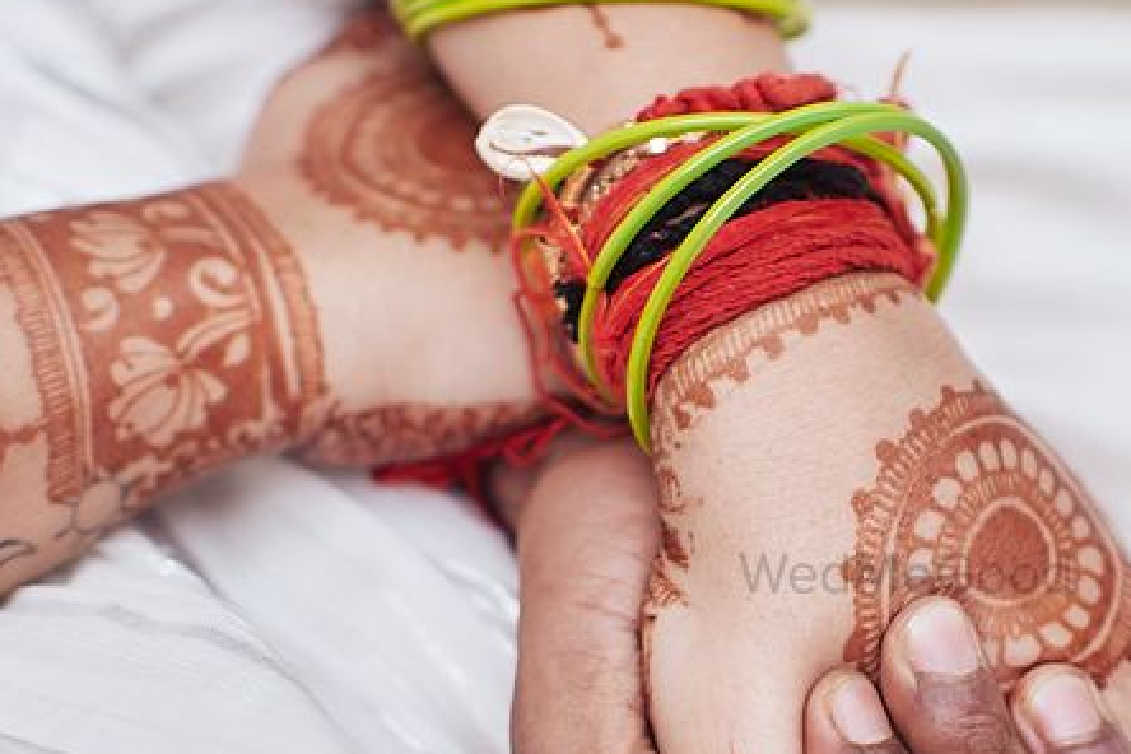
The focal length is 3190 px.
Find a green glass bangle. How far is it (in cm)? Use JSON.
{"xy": [737, 197], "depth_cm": 46.9}
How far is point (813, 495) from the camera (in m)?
0.469
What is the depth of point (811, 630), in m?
0.464
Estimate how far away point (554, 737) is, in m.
0.476
